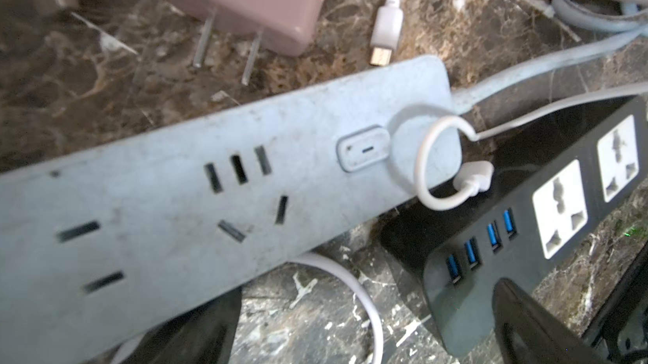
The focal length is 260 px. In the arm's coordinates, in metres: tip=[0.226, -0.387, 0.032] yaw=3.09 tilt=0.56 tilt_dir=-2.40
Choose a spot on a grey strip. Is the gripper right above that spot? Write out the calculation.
Grey strip: at (193, 214)
Going straight down, the gripper lands at: (344, 266)
Gap right in the picture ≈ -0.049 m
Gap up in the picture ≈ 0.037 m
Picture right, in the arm's axes = (cos(yaw), sin(yaw)) = (cos(3.09), sin(3.09)) = (-0.999, 0.052)
Picture up, in the arm's axes = (-sin(yaw), cos(yaw)) = (-0.052, -0.999)
Move = gap right × picture right + gap up × picture up = -0.049 × (-0.999, 0.052) + 0.037 × (-0.052, -0.999) = (0.047, -0.040) m
Goal = tip + move = (0.226, -0.387) + (0.047, -0.040) = (0.273, -0.427) m
Distance to move = √(0.047² + (-0.040)²) = 0.062 m
Lined up (within 0.02 m)? 0.062 ≥ 0.02, so no
